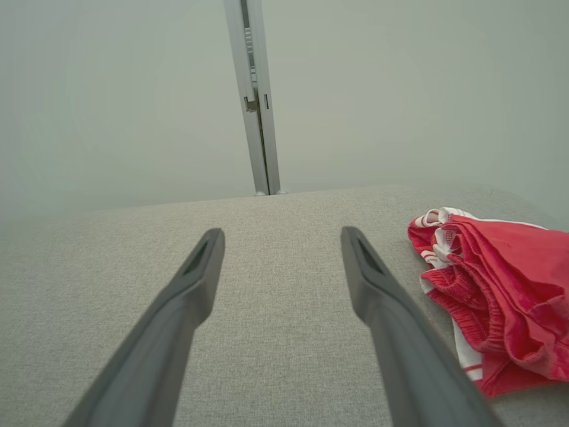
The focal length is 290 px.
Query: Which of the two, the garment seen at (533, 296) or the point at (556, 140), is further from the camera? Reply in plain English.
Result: Comparing how far the garment seen at (533, 296) and the point at (556, 140) are from the camera, the farther is the point at (556, 140).
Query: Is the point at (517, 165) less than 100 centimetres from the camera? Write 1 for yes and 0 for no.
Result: 1
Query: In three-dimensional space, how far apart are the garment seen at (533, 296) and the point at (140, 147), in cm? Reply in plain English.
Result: The real-world distance between the garment seen at (533, 296) and the point at (140, 147) is approximately 83.7 centimetres.
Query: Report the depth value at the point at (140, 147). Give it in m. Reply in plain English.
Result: The point at (140, 147) lies at roughly 0.775 metres from the camera.
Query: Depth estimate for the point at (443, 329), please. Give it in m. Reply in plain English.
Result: The range from the camera to the point at (443, 329) is 0.255 metres.
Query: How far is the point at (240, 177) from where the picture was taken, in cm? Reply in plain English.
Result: In camera coordinates, the point at (240, 177) has a depth of 82.0 centimetres.
